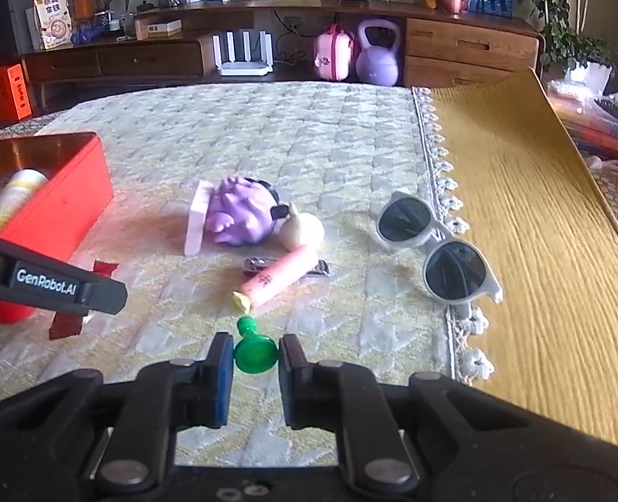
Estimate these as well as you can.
The segment joining the surface at (400, 225) and the surface at (277, 2) has a length of 66.5 in.
From the lens, the surface at (593, 2) is about 50.0 in away.
Of the surface at (277, 2) and the surface at (244, 420), the one with the larger depth is the surface at (277, 2).
Seen from the camera, the surface at (234, 33) lies at a depth of 70.5 in.
